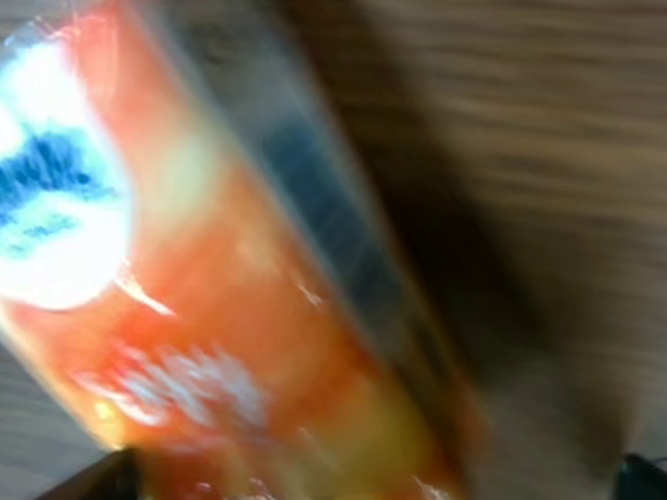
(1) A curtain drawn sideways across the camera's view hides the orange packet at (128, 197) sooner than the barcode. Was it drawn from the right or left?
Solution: Left
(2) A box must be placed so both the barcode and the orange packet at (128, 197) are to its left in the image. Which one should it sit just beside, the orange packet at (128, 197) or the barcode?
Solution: The barcode
